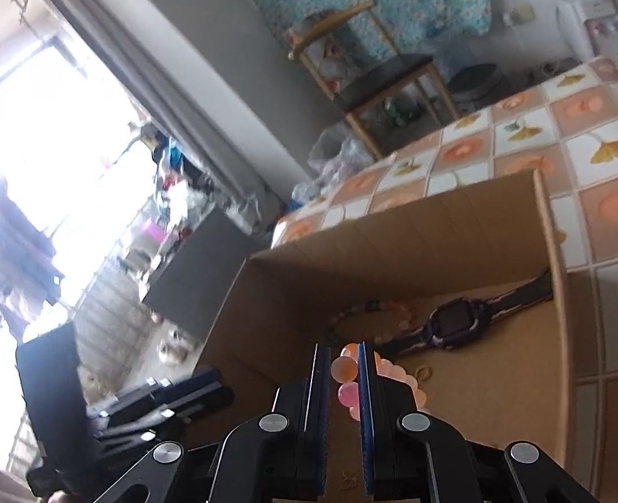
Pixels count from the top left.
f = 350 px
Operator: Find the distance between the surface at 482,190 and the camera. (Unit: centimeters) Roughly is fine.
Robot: Depth: 22 centimeters.
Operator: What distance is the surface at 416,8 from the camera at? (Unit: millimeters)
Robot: I'd estimate 1282 millimeters.
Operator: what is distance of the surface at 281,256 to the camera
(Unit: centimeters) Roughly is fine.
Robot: I'd say 34 centimeters.
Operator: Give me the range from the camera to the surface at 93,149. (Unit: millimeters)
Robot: 2312 millimeters.
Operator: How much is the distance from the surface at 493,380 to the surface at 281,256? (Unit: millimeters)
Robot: Looks like 216 millimeters.
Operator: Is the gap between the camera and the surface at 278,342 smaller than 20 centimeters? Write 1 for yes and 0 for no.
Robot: 0
